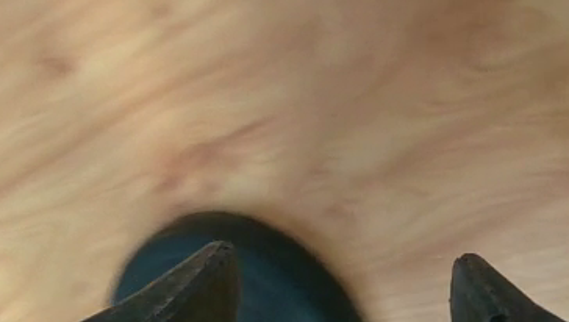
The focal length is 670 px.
- Which is nearer to us in this shot, point (286, 243) or point (122, 185)?
- The nearer one is point (286, 243).
- How far would I have to move to get from point (203, 230) to point (210, 266) in a straight line in cm?
- It comes to 10.9 centimetres.
- Checking: how far is point (210, 266) from my camera right now in cm?
- 12.9 centimetres, roughly.
- Determine whether point (203, 230) or point (529, 35) is closer to the camera.
- That would be point (529, 35).
- How far into the scene is point (502, 191), counting from the camera in cm?
- Maybe 18.9 centimetres.
- I'd like the distance from the camera to point (561, 13). Answer in cm.
- It's about 16.9 centimetres away.
- Kindly provide the distance between point (561, 13) and point (122, 185). Answer in cm.
- They're about 17.2 centimetres apart.
